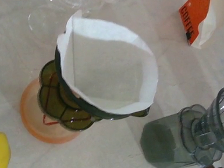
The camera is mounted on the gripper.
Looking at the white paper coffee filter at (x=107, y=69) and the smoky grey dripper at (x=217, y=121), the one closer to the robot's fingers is the white paper coffee filter.
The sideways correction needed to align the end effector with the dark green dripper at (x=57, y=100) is 2.8 inches left.
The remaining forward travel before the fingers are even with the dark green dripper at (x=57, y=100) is 5.7 inches.
